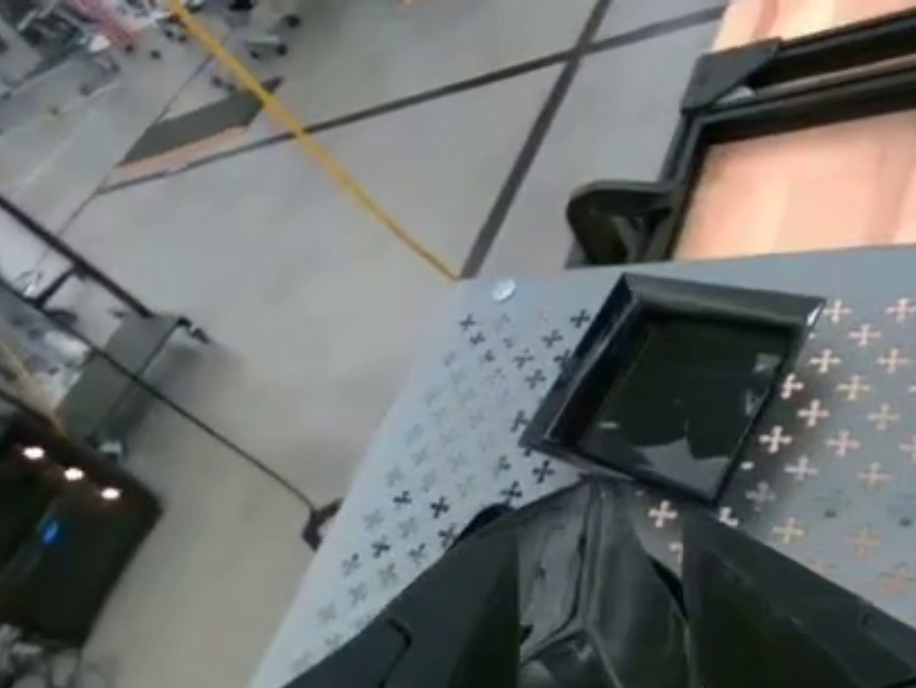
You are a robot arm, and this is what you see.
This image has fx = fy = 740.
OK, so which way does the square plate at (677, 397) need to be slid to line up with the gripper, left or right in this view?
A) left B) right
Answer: A
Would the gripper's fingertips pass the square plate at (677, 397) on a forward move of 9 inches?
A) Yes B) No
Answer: A
